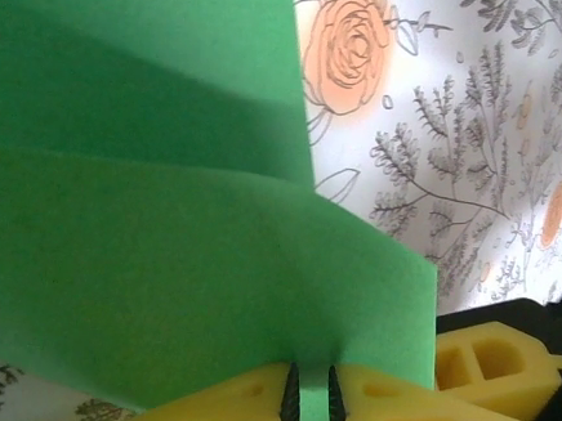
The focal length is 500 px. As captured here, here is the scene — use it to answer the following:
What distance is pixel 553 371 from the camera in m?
0.115

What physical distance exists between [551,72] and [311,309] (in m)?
0.175

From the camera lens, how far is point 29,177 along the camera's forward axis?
0.204 feet

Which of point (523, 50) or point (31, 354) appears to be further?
point (523, 50)

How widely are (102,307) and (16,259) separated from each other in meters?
0.015

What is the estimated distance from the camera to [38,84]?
62 millimetres

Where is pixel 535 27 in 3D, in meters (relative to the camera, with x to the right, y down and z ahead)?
(0.093, -0.067, 0.178)

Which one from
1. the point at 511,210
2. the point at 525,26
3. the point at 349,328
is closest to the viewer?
the point at 349,328

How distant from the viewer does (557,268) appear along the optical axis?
31.8cm

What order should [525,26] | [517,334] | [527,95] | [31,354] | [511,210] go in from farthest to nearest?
[511,210], [527,95], [525,26], [517,334], [31,354]

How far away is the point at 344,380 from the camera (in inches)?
3.25

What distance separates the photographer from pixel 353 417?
0.232 ft

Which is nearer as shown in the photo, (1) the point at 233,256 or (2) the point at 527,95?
(1) the point at 233,256

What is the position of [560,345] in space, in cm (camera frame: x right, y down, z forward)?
(6.9, 3.4, 12.1)

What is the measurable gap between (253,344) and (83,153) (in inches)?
1.69

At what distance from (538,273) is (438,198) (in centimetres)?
16.2

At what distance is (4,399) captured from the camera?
7.0 cm

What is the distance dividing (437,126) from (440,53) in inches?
0.82

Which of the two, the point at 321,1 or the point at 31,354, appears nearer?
the point at 31,354

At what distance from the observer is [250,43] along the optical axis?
0.266ft

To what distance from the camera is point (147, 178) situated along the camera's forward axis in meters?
0.072

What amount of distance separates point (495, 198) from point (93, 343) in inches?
6.51

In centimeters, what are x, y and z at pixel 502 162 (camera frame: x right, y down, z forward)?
(8.5, -1.8, 18.8)
